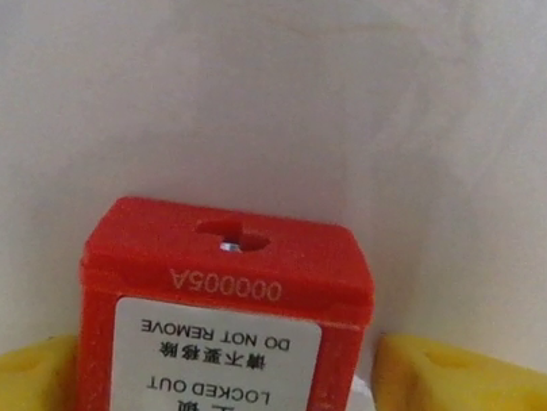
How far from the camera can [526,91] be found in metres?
0.08

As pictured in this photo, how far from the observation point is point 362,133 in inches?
3.23

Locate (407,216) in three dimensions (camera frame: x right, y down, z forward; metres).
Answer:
(0.021, 0.002, 0.087)

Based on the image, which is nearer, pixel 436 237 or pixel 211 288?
pixel 211 288

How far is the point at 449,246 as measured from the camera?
3.52 inches

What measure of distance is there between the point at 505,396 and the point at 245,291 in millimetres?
39

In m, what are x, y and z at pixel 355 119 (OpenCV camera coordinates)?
(0.012, -0.013, 0.081)

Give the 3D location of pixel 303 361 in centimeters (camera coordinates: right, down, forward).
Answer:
(0.4, 2.0, 7.1)

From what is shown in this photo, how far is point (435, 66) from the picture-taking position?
0.08 meters

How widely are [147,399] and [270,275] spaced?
2.5 cm

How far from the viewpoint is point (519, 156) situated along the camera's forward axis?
0.276ft

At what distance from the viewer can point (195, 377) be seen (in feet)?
0.23

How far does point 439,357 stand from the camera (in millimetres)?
85

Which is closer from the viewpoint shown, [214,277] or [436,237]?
[214,277]

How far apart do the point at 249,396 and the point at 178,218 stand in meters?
0.03

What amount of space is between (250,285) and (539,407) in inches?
1.63

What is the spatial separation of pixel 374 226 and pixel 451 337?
0.082 feet

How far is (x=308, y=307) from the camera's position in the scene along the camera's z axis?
69 mm

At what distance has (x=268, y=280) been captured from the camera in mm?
68
